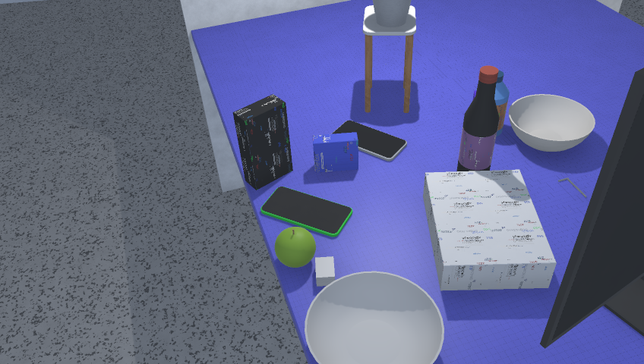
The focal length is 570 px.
(1) Estimate the camera's range to the point at x=367, y=240. Answer in metres.
Solution: 0.987 metres.
(2) Work out how far the point at x=337, y=287 is from the camera's viewpoint. Answer in metres.
Solution: 0.866 metres.
(3) I want to know how far the point at x=550, y=299 is from the camera. Answer in metres.
Solution: 0.876 metres.
(4) Is it the bowl at x=550, y=121 or the box at x=486, y=231 that's closer to the camera?
Solution: The box.
(5) In this picture, how far from the camera is the phone at x=374, y=140? Answer in metres.
Solution: 1.188 metres.
(6) From the camera, how far is the point at x=615, y=301? Answer in metres.
Solution: 0.856 metres.
(7) Work out which of the point at x=41, y=174 and the point at x=397, y=186 is closer to the camera.
Solution: The point at x=397, y=186.
